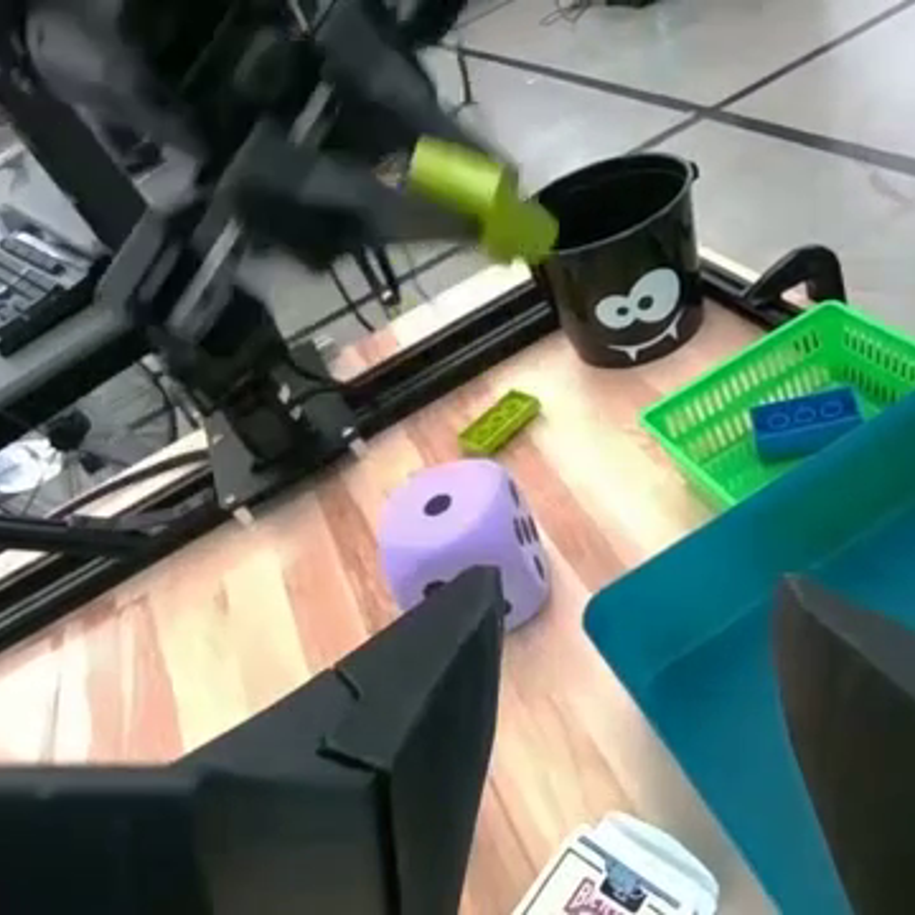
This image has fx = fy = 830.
Query: From the wrist camera view, is the blue brick located at (799, 423) on the gripper's left side?
Result: no
Query: Tell me the distance between the camera and the blue brick located at (799, 423). Answer in metres.
Result: Approximately 0.493 m.
